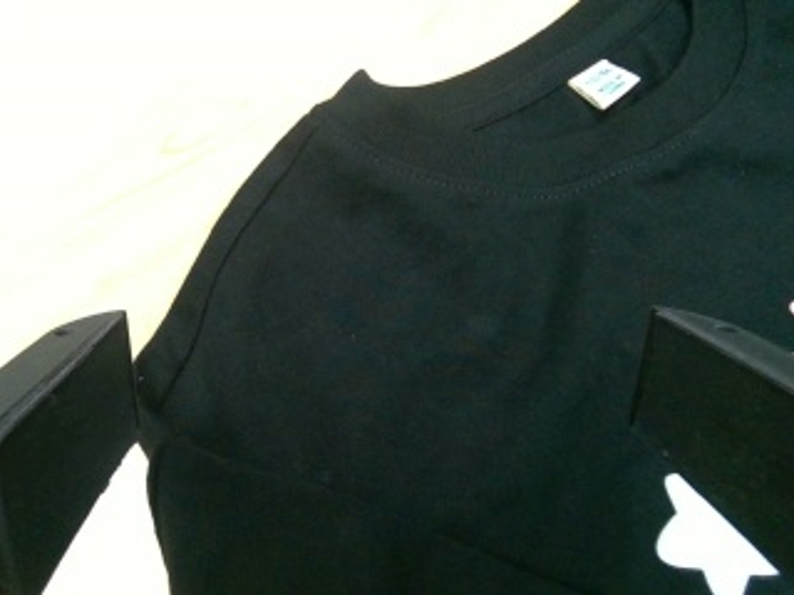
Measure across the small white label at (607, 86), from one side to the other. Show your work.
Physical size ~ 1.4 cm
Opposite edges: (590, 65), (617, 98)
Size in the image = sqrt((617 - 590)**2 + (98 - 65)**2) = 43 px
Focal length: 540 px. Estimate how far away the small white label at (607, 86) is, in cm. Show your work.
Distance = focal length * physical size / size in the image = 540 * 1.4 / 43 = 17.6 cm
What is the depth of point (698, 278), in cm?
14.1
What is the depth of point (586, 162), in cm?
15.5
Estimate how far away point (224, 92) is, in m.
0.176
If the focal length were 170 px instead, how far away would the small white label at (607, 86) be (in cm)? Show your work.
Distance = focal length * physical size / size in the image = 170 * 1.4 / 43 = 5.5 cm
